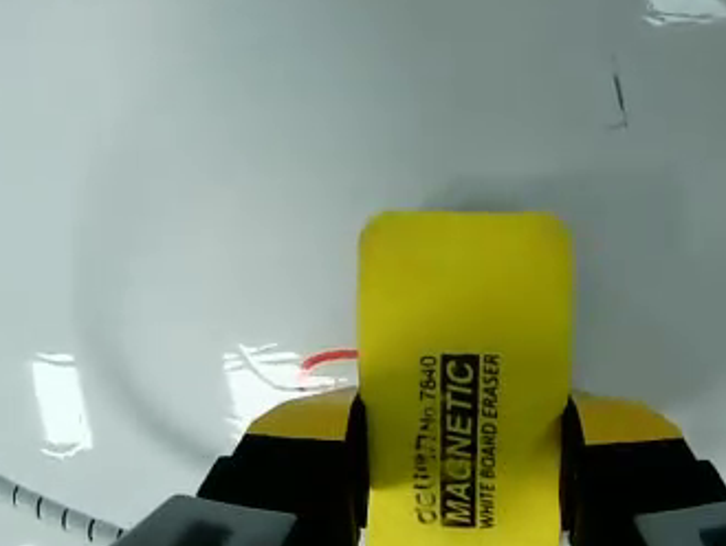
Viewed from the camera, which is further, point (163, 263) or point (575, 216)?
point (163, 263)

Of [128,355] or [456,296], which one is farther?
[128,355]

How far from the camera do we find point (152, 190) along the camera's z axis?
15.8 centimetres

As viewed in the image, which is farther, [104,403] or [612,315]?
[104,403]

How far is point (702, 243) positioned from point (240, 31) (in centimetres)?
17.2

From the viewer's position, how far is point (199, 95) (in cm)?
15.4

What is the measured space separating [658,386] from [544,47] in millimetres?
110

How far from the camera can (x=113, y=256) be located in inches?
6.39

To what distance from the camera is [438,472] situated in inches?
3.56

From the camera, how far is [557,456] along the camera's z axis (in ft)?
0.28

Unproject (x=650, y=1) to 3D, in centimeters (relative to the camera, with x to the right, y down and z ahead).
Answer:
(9.2, -8.8, 11.1)

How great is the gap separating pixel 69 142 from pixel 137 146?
0.05 metres

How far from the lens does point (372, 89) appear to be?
0.14m

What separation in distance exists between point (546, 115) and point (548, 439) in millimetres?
90

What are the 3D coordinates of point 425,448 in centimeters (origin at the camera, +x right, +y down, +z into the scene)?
(1.1, 3.7, 9.1)

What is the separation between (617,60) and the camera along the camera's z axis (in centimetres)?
11.5

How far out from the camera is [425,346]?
0.09 meters
